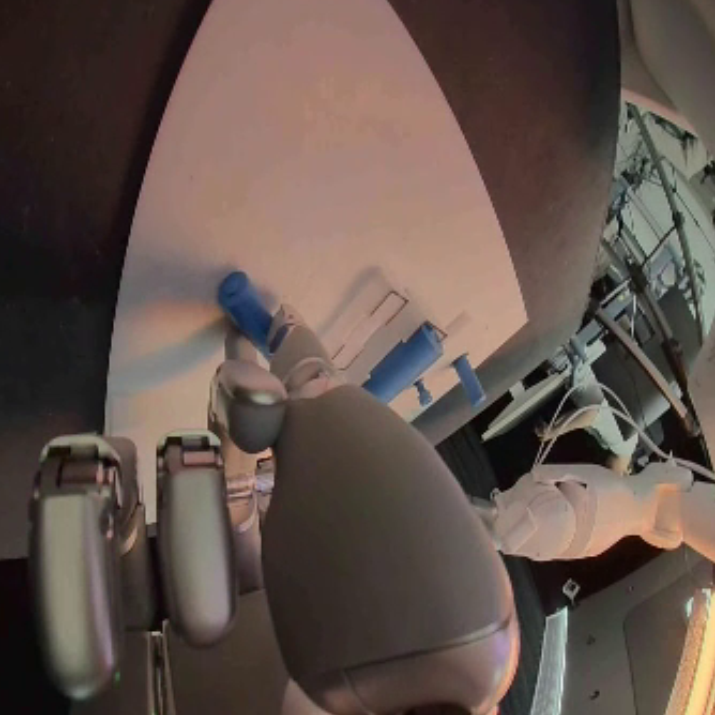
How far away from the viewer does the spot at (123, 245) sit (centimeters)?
7.7 centimeters

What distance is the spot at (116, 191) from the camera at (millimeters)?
66 millimeters

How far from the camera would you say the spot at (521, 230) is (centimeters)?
19.5 centimeters

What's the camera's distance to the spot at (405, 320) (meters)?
0.170 meters

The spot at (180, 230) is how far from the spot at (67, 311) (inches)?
2.2 inches

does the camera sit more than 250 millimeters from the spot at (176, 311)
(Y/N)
N

